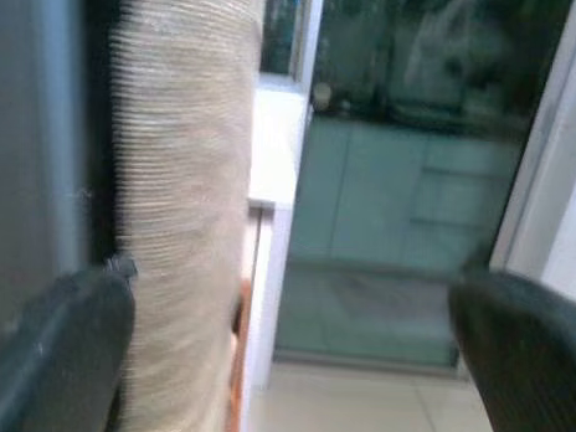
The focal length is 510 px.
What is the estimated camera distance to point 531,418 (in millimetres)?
72

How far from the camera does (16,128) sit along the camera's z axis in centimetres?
12.3

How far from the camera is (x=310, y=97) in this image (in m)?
1.122

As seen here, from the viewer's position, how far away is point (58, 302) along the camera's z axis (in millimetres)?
74

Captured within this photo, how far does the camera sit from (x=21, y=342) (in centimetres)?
6.4

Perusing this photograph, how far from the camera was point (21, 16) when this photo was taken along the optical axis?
0.115 metres

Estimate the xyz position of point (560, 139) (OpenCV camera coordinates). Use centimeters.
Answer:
(58.2, -16.2, 112.9)

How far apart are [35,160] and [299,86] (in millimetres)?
943

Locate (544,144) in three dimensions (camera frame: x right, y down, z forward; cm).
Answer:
(56.8, -15.7, 116.9)

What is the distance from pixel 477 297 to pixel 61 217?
10.2 cm

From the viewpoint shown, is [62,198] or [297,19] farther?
[297,19]

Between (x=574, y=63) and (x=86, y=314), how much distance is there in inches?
48.69

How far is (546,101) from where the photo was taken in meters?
1.145

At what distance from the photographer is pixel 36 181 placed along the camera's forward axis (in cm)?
12.8

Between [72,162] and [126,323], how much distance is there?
0.176 feet

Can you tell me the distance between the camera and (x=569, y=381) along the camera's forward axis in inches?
2.63

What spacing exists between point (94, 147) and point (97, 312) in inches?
2.50

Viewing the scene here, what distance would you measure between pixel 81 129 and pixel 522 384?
0.111 m

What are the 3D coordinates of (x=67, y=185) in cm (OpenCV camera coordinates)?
(-5.7, -0.8, 12.8)

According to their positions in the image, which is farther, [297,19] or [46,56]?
[297,19]
